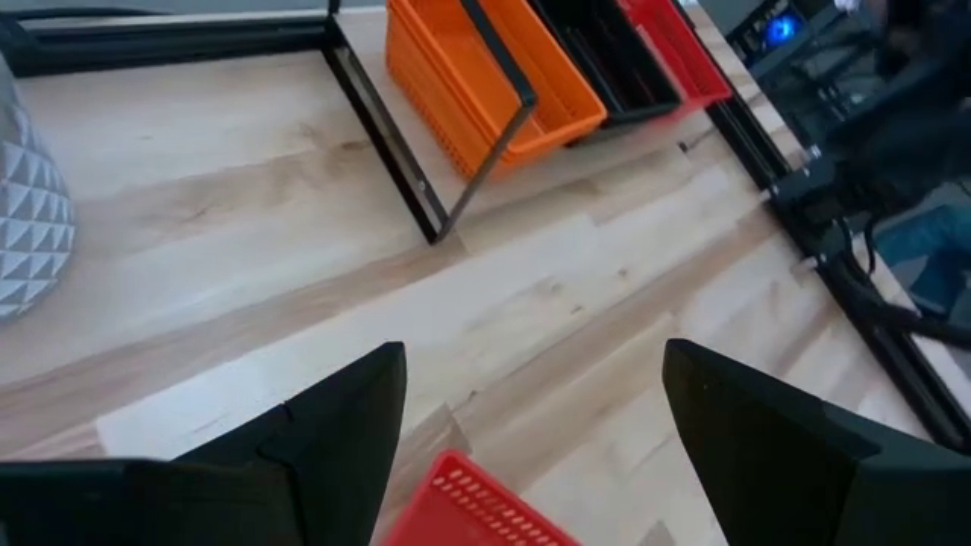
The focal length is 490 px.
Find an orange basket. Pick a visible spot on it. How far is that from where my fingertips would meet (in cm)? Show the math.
Where the fingertips would meet: pixel (535, 363), depth: about 11.0 cm
Orange basket: pixel (510, 61), depth: about 25.9 cm
Ahead = object depth - fingertip depth = 25.9 - 11.0 = 14.9 cm
Right of the fingertips: about 0.1 cm
Down from the fingertips: about -13.4 cm
Straight-line distance = sqrt(ahead^2 + right^2 + down^2) = sqrt(14.9^2 + 0.1^2 + (-13.4)^2) = 20.0 cm
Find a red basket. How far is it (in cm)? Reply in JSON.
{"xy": [466, 513], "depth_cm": 33.0}
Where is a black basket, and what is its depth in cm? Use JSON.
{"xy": [581, 38], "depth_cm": 49.9}
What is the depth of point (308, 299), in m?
0.342
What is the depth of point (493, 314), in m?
0.406
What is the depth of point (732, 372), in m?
0.086
